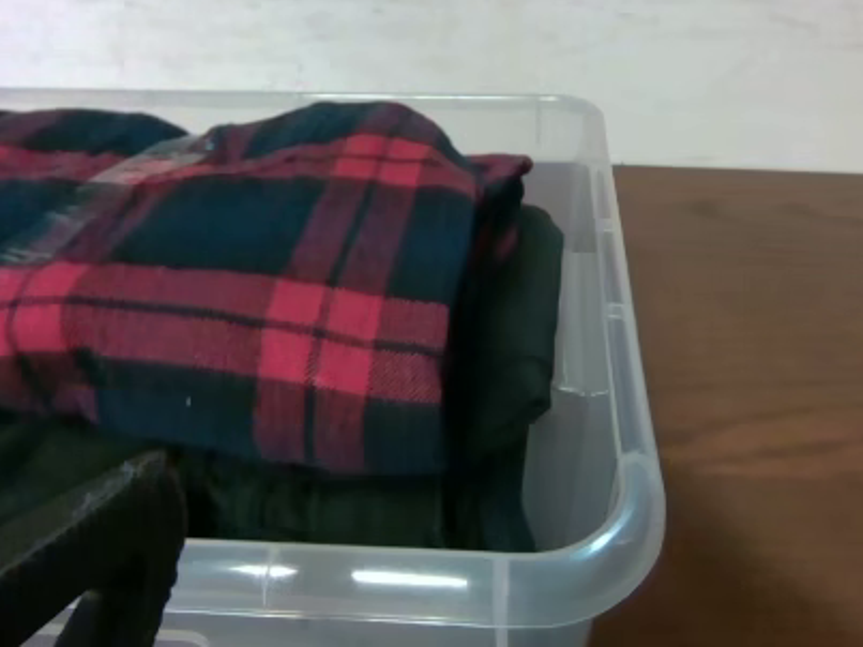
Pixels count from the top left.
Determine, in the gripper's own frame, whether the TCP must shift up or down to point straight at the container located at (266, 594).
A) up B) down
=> B
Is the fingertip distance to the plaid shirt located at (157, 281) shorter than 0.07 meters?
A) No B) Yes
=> A
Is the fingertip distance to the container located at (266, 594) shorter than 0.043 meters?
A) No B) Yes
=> A
